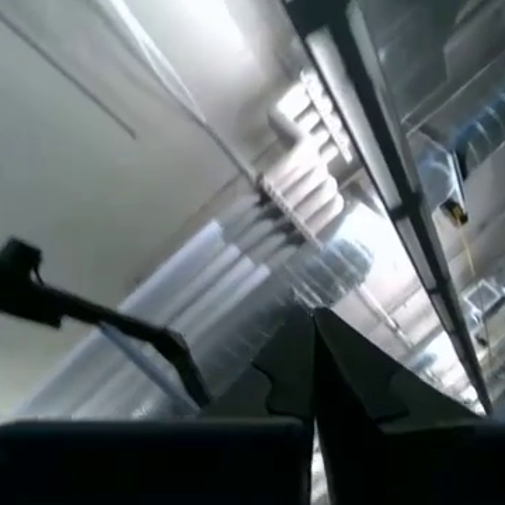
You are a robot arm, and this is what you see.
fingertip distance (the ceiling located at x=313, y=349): 2.7 centimetres
